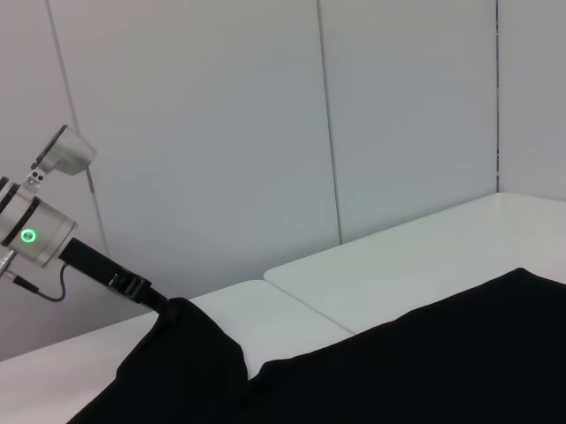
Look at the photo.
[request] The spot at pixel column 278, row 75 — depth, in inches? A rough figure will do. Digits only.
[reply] 34
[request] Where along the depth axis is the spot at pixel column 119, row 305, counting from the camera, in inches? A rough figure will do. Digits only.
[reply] 33
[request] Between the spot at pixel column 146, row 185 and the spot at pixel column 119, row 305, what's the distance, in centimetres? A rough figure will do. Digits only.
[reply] 19
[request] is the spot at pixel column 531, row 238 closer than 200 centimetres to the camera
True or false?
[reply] true
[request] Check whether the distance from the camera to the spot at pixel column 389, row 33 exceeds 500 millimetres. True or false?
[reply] true
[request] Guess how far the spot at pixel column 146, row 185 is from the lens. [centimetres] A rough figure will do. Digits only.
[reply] 81
